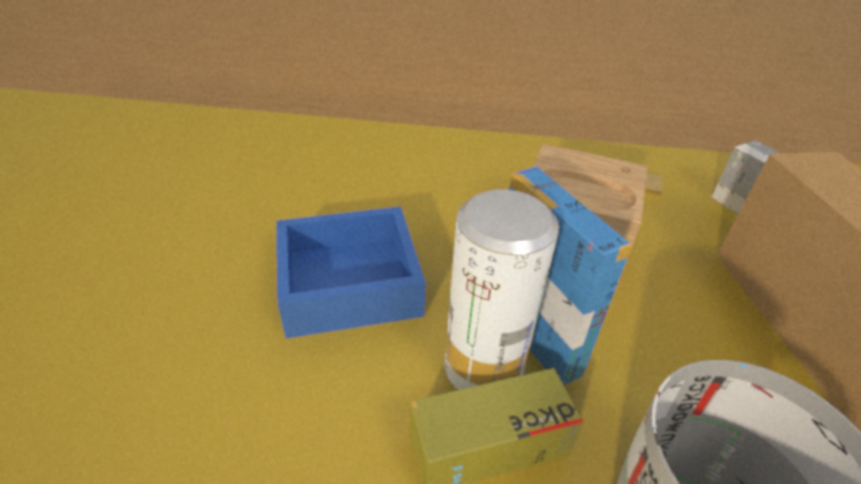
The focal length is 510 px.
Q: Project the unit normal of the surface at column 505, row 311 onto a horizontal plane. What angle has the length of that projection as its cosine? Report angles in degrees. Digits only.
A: 0
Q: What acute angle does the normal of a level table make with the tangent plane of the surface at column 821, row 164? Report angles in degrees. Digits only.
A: 90
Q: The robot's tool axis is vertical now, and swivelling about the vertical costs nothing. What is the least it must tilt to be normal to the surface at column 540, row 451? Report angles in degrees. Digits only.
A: 90
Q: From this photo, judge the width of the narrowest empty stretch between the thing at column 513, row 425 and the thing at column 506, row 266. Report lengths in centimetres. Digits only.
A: 0.8
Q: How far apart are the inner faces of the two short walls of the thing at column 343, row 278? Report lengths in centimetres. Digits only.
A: 8.6
